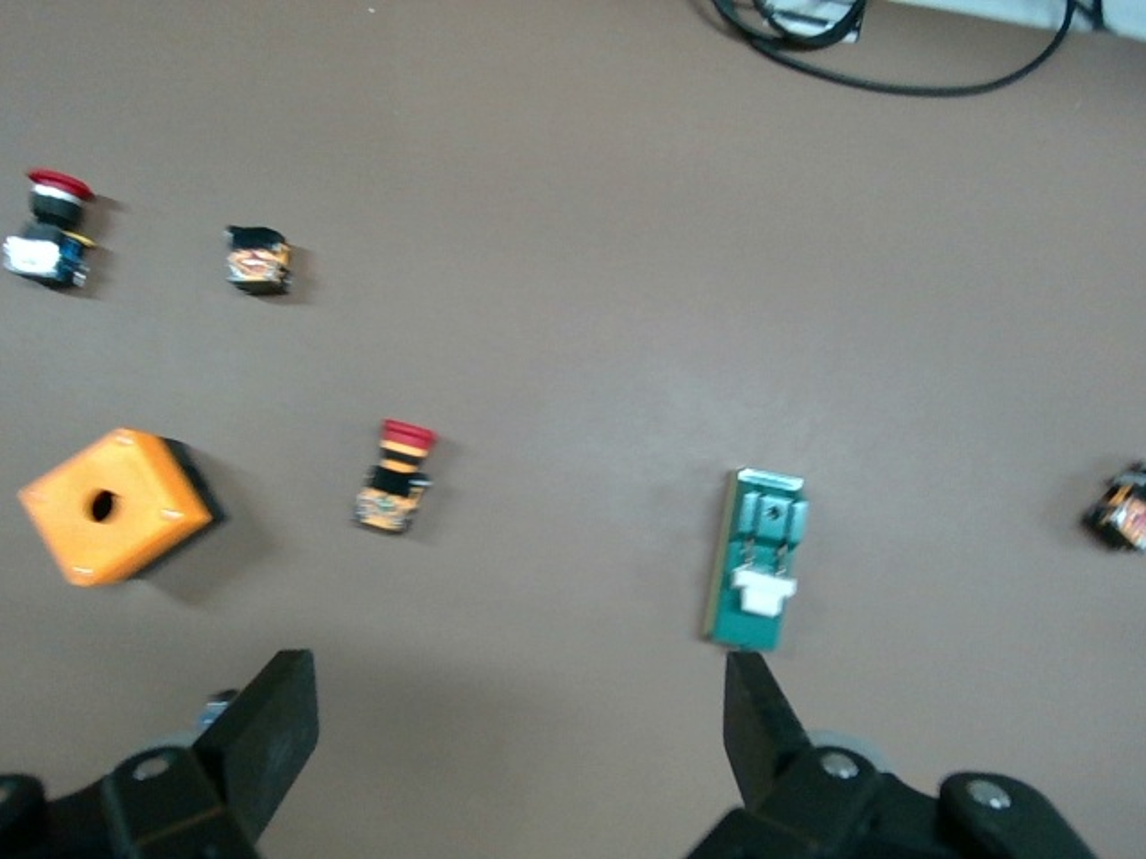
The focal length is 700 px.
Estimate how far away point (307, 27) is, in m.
0.546
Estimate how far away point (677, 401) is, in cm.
50.9
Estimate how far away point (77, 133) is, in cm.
53.4
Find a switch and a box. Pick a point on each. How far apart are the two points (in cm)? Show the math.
Switch: pixel (760, 555), depth ≈ 46.3 cm
Box: pixel (113, 505), depth ≈ 44.8 cm
Difference across the image ≈ 42.5 cm
Depth difference = 46.3 − 44.8 = 1.5 cm
Total distance = √(difference across the image² + depth difference²) = √(42.5² + 1.5²) = 42.5 cm
